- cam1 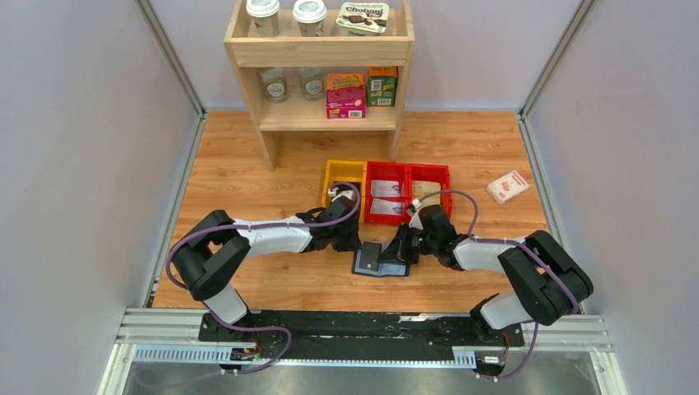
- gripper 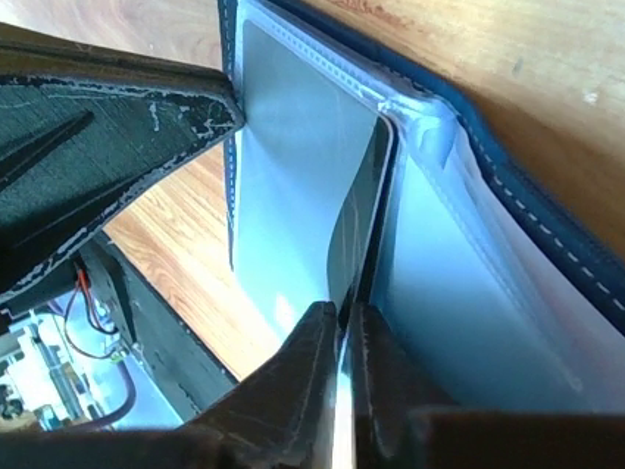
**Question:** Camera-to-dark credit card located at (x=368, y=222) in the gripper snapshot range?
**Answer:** Roughly 12.8 cm from the viewpoint.

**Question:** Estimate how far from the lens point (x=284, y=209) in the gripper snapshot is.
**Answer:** The depth is 16.5 cm.

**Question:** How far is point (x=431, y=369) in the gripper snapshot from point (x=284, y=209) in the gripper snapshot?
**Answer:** They're about 5.8 cm apart.

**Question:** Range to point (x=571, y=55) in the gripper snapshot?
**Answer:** 9.1 cm.

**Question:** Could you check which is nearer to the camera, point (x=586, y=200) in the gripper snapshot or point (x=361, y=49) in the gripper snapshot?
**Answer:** Point (x=586, y=200) in the gripper snapshot is in front.

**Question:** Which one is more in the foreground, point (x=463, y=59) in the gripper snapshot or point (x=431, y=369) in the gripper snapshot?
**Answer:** Going with point (x=463, y=59) in the gripper snapshot.

